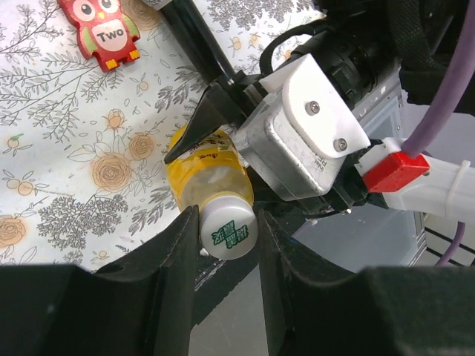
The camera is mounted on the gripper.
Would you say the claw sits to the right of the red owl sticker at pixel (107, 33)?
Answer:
yes
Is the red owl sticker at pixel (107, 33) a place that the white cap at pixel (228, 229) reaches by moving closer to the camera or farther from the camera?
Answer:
farther
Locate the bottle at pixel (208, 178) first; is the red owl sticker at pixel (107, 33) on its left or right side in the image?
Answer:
left
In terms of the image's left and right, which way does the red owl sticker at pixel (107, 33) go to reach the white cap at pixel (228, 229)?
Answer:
right
